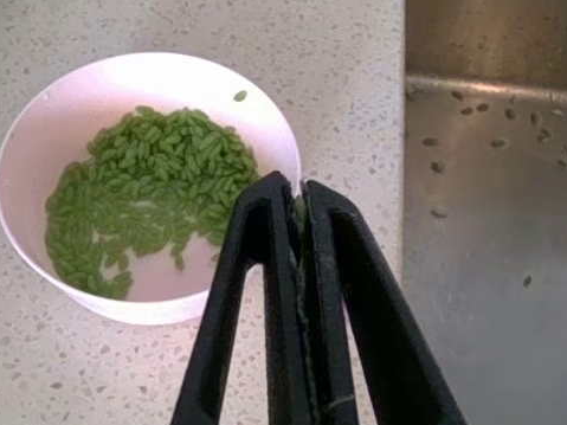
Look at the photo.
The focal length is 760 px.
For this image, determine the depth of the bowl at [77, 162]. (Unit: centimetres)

33.2 centimetres.

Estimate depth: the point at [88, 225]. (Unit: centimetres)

Roughly 32.3 centimetres.

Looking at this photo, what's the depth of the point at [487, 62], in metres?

That's 0.638 metres.

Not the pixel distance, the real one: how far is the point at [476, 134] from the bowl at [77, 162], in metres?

Somewhere around 0.411 metres.

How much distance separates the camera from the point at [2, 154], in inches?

The point at [2, 154] sits about 11.7 inches away.

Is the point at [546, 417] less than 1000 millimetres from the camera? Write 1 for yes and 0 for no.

1

